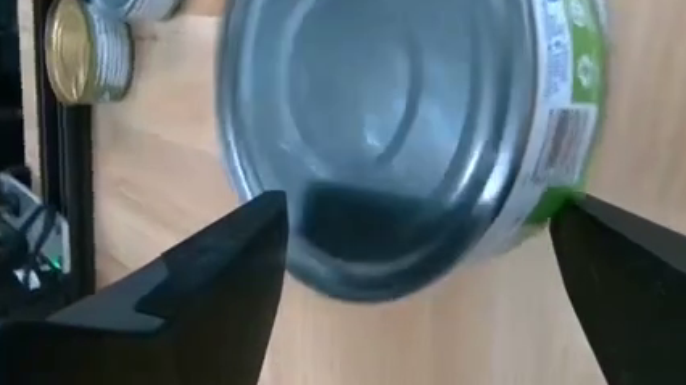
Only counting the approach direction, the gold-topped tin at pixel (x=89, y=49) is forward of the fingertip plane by 10.8in.
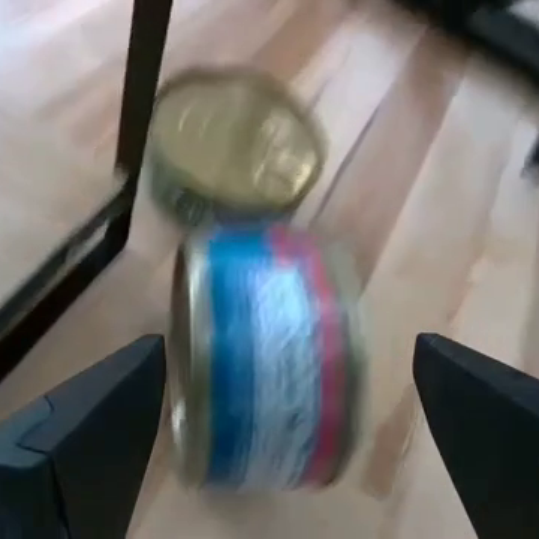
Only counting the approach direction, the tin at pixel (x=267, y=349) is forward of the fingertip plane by 0.6in.
